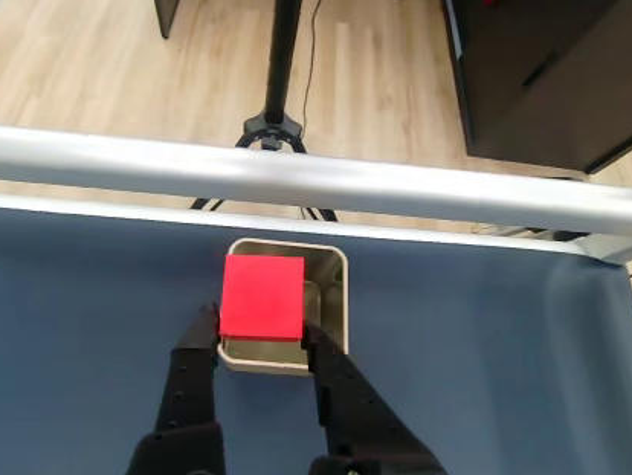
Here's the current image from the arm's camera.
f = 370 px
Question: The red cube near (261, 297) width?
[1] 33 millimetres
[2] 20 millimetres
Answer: 1

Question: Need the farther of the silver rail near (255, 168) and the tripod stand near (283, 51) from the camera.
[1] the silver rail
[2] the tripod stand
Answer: 2

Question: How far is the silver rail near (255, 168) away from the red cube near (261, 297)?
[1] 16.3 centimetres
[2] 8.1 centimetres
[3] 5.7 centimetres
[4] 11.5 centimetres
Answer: 4

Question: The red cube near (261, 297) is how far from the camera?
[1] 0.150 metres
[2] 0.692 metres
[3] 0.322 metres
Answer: 1

